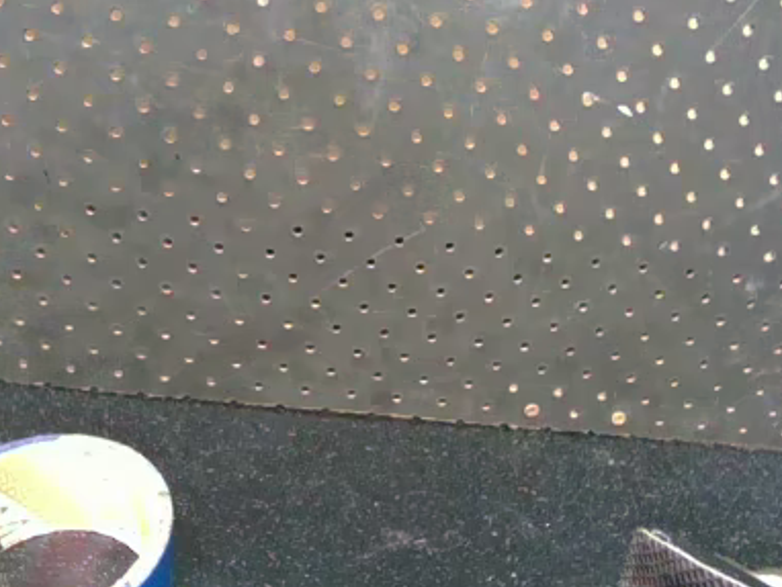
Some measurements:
If the camera image were accidentally flipped horizontally once, which side of the gripper would the tape roll @ x=50, y=485 be on, right or left?
A: left
B: right
-> B
Sliding the pegboard @ x=563, y=197 straight sideways out of the frame, which way is the longer trip, left or right?
A: right
B: left
-> B
